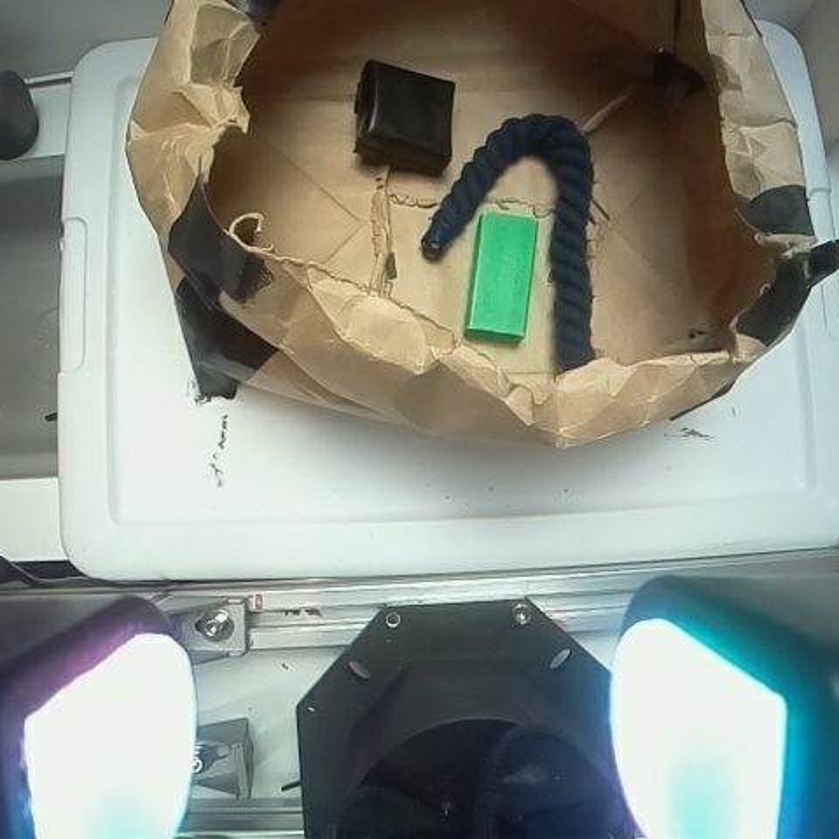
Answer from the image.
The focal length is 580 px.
* **gripper opening for the black box at <408, 117>:** 48 millimetres
* **the black box at <408, 117> depth from viewpoint:** 270 millimetres
